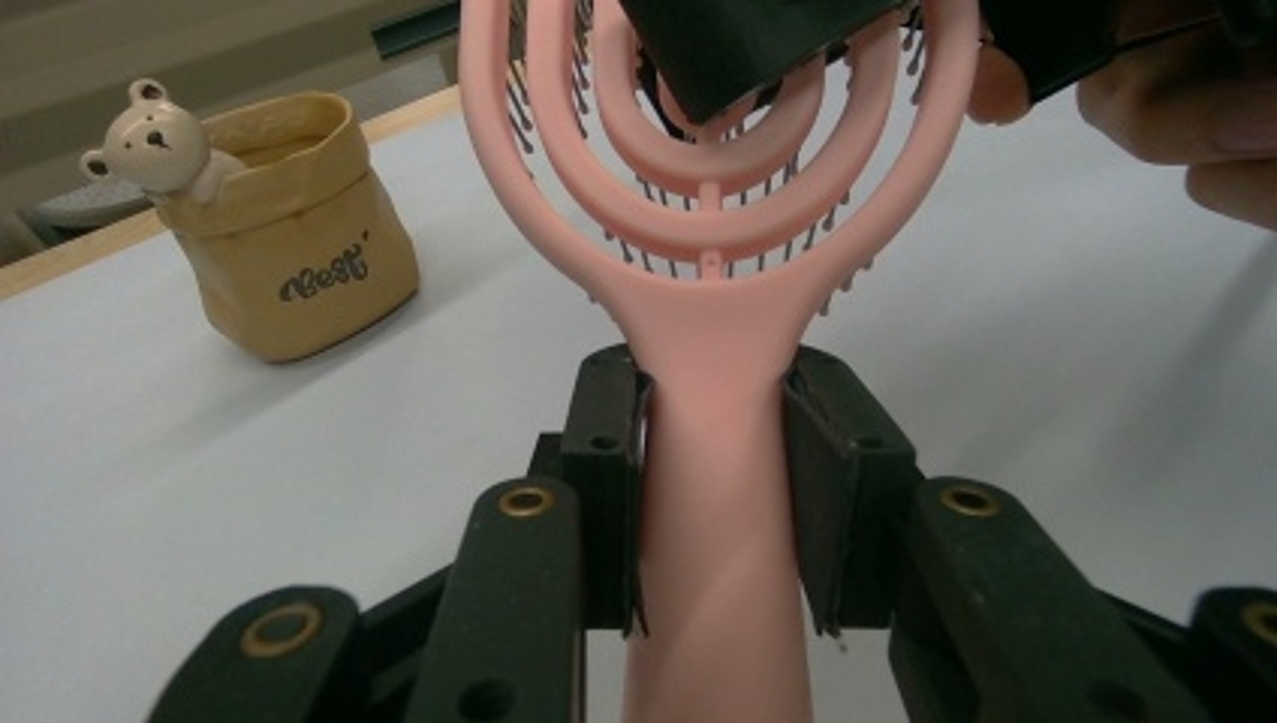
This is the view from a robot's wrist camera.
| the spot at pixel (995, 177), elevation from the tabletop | 0 mm |
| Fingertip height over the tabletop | 83 mm |
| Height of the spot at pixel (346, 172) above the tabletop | 64 mm |
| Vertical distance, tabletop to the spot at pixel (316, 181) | 66 mm |
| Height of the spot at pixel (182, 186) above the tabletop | 81 mm |
